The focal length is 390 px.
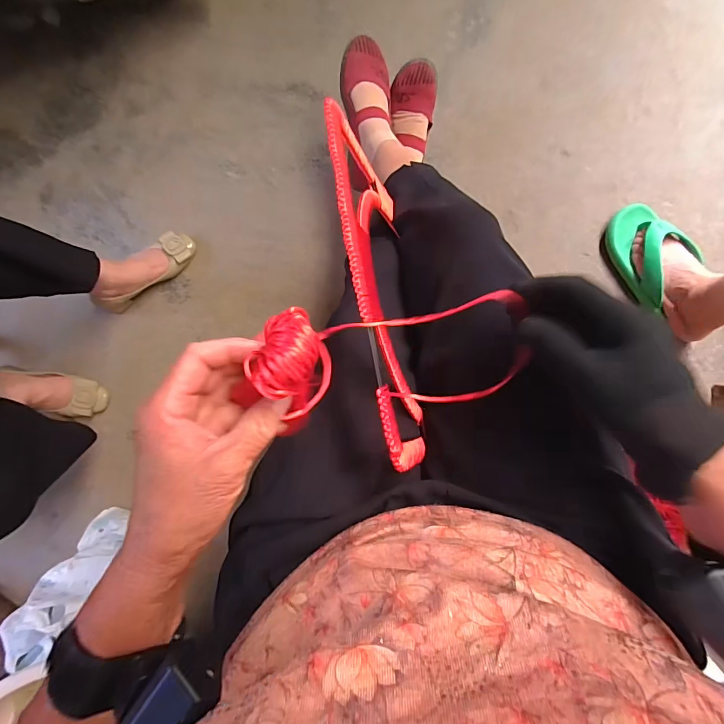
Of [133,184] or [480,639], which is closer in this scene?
[480,639]

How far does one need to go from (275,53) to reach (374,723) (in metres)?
1.186

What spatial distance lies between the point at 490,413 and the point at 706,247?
2.370 feet

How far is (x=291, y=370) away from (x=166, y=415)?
7.7 centimetres

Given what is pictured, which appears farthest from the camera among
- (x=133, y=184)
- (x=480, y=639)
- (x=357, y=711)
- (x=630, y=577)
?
(x=133, y=184)

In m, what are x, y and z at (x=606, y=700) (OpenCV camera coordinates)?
(0.104, 0.144, 0.164)

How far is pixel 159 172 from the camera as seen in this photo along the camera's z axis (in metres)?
0.923

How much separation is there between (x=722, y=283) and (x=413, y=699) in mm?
780

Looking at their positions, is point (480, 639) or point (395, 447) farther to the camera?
point (395, 447)

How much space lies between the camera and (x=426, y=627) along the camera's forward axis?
0.204 m

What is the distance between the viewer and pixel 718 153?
0.780m

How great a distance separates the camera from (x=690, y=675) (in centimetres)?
17.7

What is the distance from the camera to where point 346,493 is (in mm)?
320

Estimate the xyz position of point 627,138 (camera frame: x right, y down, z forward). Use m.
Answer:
(0.559, -0.469, 0.807)

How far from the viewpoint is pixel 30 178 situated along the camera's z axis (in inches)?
37.74

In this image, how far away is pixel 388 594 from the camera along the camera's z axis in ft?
0.759

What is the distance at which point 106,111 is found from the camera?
0.966m

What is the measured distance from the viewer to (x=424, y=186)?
0.479 metres

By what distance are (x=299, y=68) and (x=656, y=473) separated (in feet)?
3.553

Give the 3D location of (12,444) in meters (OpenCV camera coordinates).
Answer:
(-0.535, 0.127, 0.598)

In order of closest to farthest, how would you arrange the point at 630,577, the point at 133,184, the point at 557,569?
the point at 557,569 → the point at 630,577 → the point at 133,184

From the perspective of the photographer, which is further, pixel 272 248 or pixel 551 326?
pixel 272 248

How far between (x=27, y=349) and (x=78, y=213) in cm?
35.9
